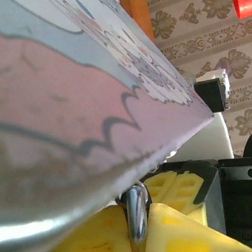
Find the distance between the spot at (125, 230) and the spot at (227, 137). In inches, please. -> 6.0 in
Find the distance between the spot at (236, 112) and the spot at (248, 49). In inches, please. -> 5.6 in
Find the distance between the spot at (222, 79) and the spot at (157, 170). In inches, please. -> 3.1 in
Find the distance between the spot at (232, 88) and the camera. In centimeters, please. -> 65.3 cm
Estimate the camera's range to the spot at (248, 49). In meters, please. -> 0.629 m
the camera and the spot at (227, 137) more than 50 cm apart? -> No
